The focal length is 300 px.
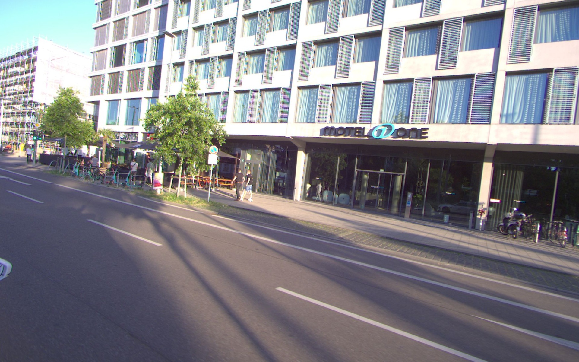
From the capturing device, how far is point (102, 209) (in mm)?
9649

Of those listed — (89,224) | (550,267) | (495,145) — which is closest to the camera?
(89,224)

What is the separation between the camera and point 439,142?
1541cm

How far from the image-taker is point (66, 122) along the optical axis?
75.3 ft

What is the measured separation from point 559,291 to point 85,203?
46.5ft

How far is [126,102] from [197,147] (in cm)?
2600

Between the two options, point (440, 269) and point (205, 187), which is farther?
point (205, 187)

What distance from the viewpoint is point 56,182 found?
17515 mm

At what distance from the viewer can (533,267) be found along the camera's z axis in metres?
8.76

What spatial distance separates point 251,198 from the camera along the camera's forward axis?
18050 mm

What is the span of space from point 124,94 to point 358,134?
29.8 metres

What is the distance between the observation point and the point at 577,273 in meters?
8.50

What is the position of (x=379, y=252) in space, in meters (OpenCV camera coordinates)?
(2.63, 1.81, 8.87)

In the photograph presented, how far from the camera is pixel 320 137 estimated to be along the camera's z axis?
18.8 m

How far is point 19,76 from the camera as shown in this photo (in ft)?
209

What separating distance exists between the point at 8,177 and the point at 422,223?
74.2ft

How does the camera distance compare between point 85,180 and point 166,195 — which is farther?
point 85,180

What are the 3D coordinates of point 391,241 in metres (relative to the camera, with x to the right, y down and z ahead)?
(3.63, 1.81, 10.74)

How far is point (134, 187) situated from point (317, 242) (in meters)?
14.6

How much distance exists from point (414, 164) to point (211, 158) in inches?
1653

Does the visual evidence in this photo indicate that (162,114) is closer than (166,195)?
Yes

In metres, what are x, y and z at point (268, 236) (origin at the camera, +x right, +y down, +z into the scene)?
(-0.66, 1.39, 8.98)

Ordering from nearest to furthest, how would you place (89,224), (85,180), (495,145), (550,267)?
(89,224) → (550,267) → (495,145) → (85,180)
